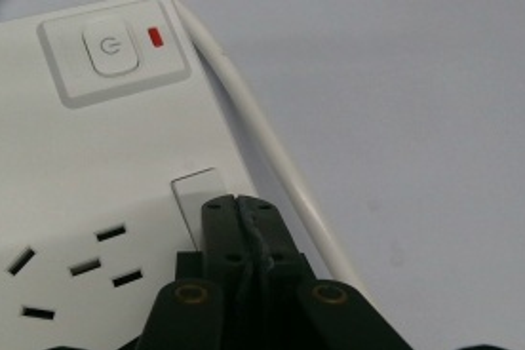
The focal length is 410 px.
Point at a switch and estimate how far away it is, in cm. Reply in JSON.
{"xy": [107, 40], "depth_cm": 12.0}
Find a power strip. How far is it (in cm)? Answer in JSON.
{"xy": [71, 149], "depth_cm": 11.2}
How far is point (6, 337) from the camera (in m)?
0.099
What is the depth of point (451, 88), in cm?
16.7
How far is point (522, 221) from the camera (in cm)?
15.6
